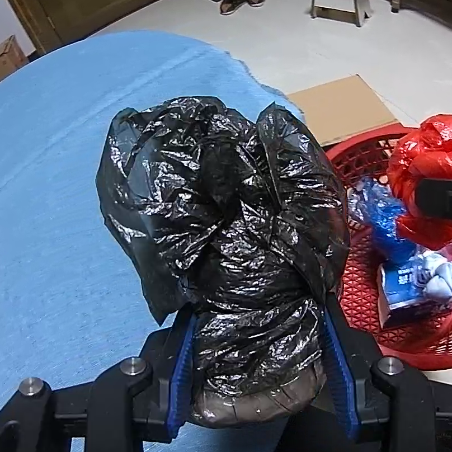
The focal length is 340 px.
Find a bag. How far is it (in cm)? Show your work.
Location: (227, 212)
Endpoints: (142, 290), (344, 201)
Size in the image = sqrt((344 - 142)^2 + (290 - 201)^2) = 221 px
True size ≈ 7.5 cm
Distance from the camera = focal length * true size / size in the image = 340 * 7.5 / 221 = 11.5 cm
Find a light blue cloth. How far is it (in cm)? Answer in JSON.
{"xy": [3, 194], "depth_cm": 36.7}
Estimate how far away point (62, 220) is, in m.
0.32
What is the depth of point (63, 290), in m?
0.27
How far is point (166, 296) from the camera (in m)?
0.10
